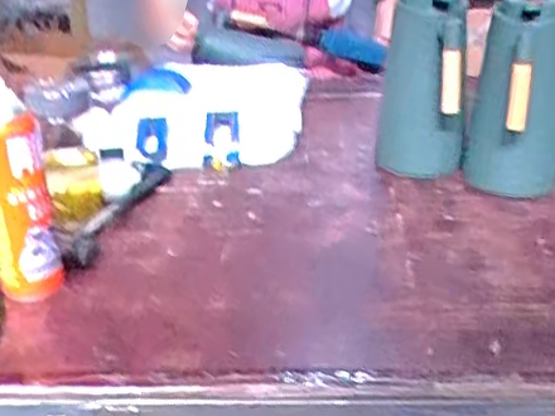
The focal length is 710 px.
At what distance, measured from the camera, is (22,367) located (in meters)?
0.685

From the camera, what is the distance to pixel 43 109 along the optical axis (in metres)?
0.875

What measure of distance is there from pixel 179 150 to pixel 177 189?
109mm

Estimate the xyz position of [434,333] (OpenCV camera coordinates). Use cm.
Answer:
(15.3, 12.2, 69.4)

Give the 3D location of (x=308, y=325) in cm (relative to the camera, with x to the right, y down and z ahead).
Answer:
(3.1, 11.7, 71.1)

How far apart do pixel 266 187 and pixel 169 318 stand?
356mm

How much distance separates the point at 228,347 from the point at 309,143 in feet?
1.920

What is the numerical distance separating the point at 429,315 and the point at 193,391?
0.815 ft

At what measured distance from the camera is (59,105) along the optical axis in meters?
0.862

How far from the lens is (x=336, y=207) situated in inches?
36.95

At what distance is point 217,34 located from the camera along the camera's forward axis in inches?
74.56

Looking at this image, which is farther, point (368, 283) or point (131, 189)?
point (131, 189)

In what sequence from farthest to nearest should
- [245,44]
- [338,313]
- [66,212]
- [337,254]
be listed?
[245,44], [66,212], [337,254], [338,313]

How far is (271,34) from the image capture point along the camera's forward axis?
1757mm

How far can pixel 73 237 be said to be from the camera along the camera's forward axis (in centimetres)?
85.7

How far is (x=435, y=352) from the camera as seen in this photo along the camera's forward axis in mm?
666

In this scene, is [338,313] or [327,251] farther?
[327,251]

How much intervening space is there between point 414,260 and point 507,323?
0.505ft

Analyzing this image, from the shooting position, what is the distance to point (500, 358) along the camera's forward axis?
65.4 centimetres

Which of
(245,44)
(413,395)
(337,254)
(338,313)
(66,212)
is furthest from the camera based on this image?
(245,44)

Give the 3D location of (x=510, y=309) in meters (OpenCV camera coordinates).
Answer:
(0.232, 0.101, 0.709)

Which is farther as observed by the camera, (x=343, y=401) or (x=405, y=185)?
(x=405, y=185)

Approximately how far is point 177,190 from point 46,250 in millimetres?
304
